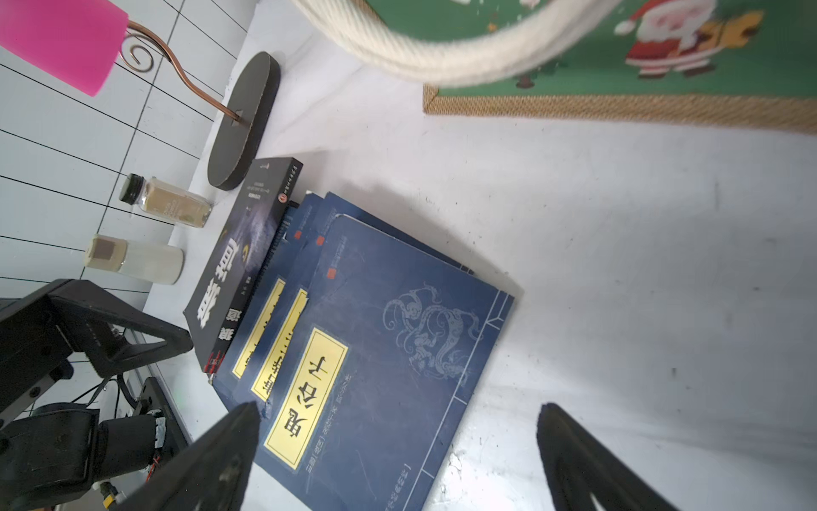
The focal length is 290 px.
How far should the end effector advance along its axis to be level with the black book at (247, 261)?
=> 182 millimetres
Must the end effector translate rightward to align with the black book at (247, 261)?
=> Nope
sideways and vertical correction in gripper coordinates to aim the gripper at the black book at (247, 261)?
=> Left: 147 millimetres; down: 40 millimetres
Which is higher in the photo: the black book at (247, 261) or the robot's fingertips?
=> The black book at (247, 261)
